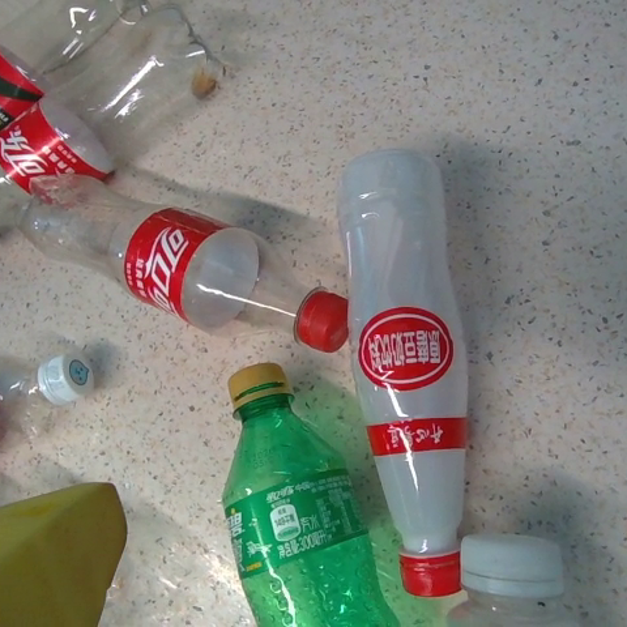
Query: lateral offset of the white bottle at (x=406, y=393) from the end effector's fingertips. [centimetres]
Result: About 1.5 centimetres right, I think.
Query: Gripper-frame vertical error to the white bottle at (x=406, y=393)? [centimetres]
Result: You'd move 5.5 centimetres down.
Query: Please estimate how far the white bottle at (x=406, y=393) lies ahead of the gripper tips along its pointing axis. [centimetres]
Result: 11.7 centimetres in the pointing direction.
